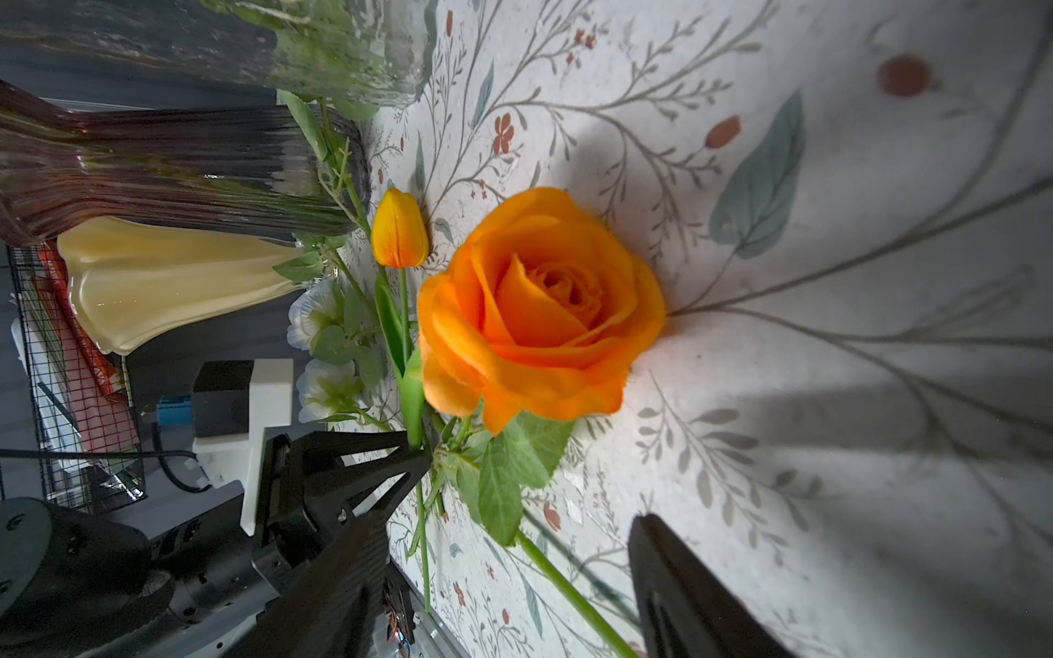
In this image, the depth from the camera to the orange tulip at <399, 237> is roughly 22 cm.
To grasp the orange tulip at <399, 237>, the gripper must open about 3 cm.
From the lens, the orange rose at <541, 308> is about 10 cm away.
